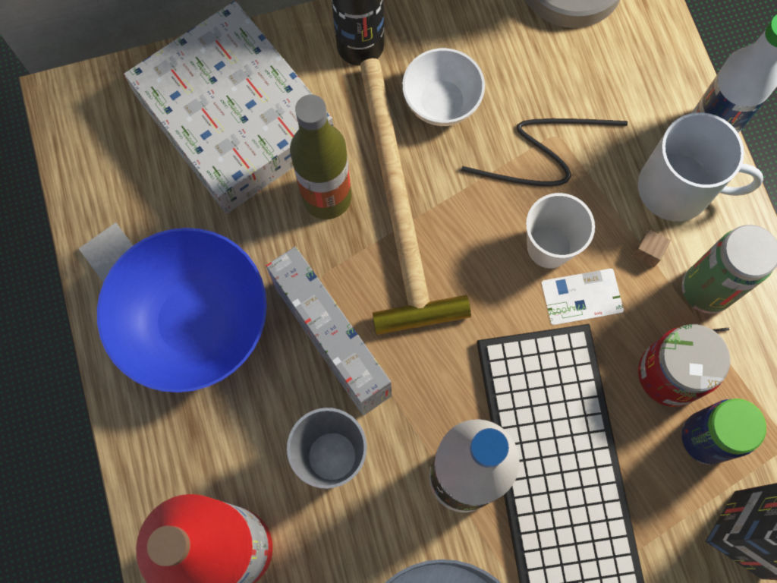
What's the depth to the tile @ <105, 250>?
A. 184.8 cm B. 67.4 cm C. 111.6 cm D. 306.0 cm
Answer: C
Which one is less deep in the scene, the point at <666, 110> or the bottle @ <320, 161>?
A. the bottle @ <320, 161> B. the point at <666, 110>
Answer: A
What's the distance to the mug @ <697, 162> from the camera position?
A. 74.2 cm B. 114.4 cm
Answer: B
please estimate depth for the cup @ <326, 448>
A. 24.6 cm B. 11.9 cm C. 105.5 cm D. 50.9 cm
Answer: C
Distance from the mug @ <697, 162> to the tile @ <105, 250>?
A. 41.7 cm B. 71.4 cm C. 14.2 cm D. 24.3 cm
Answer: B
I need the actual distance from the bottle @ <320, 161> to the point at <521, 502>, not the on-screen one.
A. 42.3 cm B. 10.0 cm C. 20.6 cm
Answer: A
